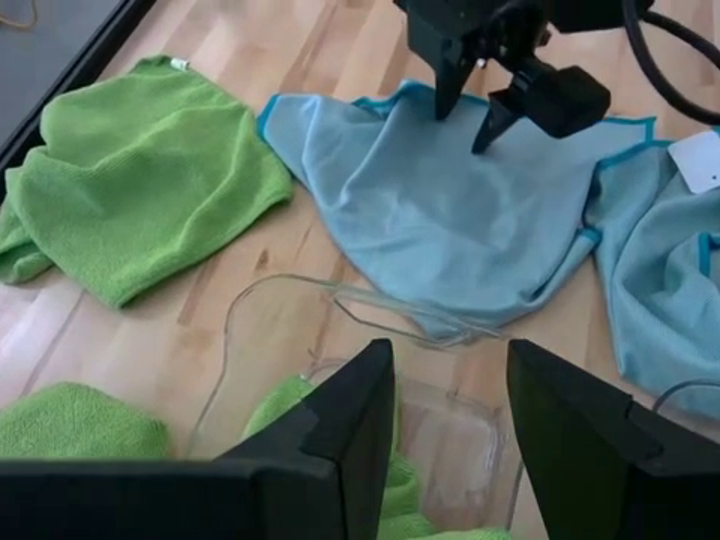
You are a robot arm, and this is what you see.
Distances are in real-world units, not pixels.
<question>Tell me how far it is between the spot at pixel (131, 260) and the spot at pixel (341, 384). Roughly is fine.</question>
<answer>~382 millimetres</answer>
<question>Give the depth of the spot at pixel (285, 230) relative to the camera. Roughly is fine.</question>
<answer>~419 millimetres</answer>
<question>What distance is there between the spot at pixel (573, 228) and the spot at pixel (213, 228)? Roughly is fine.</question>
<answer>~290 millimetres</answer>
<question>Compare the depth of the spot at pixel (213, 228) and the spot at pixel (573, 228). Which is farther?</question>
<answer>the spot at pixel (213, 228)</answer>
